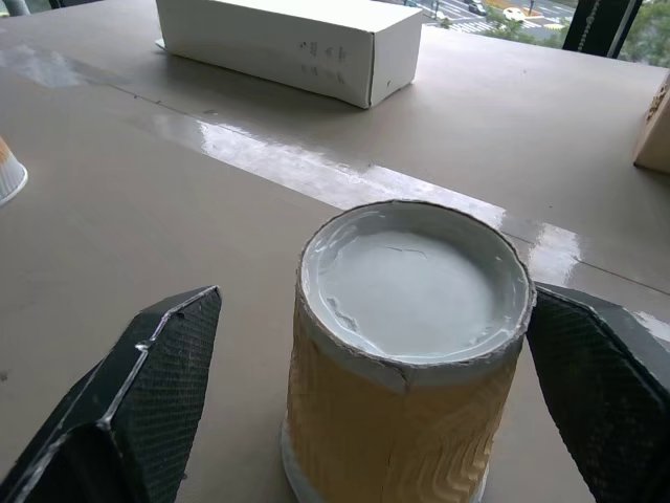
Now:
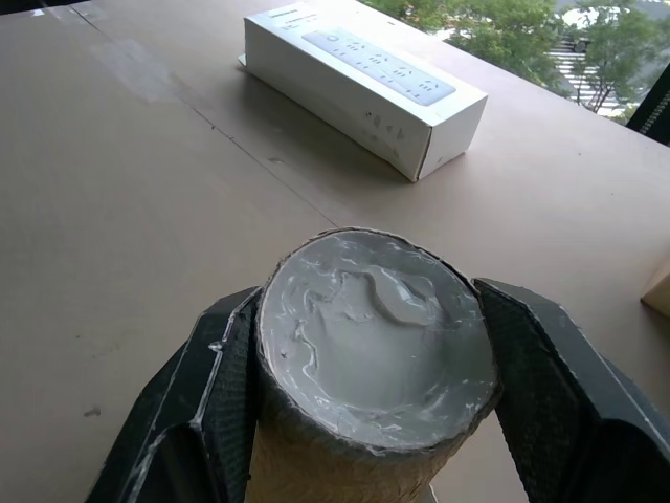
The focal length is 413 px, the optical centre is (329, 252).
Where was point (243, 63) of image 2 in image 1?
[162, 45]
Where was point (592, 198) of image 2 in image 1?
[550, 99]
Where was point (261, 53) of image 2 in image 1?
[177, 25]
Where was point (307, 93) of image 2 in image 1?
[234, 51]
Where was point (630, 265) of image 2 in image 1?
[612, 139]
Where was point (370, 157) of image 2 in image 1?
[314, 98]
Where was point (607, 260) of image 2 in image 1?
[587, 139]
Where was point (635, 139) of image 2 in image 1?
[572, 56]
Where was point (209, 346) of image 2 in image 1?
on the gripper
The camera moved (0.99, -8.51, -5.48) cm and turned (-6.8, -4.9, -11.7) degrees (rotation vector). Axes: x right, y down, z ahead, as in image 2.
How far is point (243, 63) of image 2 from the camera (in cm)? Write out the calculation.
Match in image 1: (162, 45)
Lens distortion: small
With the camera's turn undone = (162, 45) rotated by (6.8, 4.9, 11.7) degrees = (243, -42)
Shift in y = -42 - 63 = -105 px
Pixels from centre = -42 - 252 = -294 px
Depth = (focal length * move down - pixels from centre * move ahead) / shift = (413 * (-8.51) - (-294) * (-5.48)) / (-105) = (-3514.63 - 1611.12) / (-105) = -5125.75 / (-105) = 48.8 cm
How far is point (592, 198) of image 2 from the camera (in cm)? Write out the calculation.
Match in image 1: (550, 99)
Lens distortion: small
With the camera's turn undone = (550, 99) rotated by (6.8, 4.9, 11.7) degrees = (645, 88)
Shift in y = 88 - 198 = -110 px
Pixels from centre = 88 - 252 = -164 px
Depth = (focal length * move down - pixels from centre * move ahead) / shift = (413 * (-8.51) - (-164) * (-5.48)) / (-110) = (-3514.63 - 898.72) / (-110) = -4413.35 / (-110) = 40.1 cm
